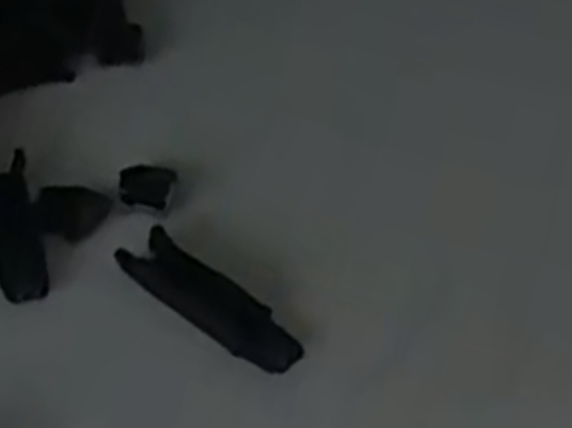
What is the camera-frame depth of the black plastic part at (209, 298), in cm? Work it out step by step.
Edge pixels: (119, 248), (282, 372)
Actual size across the view ≈ 6.1 cm
Size in pixels = √((282 − 119)² + (372 − 248)²) = 205 px
Focal length ≈ 1270 px
Depth = focal length × actual size / size in pixels = 1270 × 6.1 / 205 = 37.8 cm
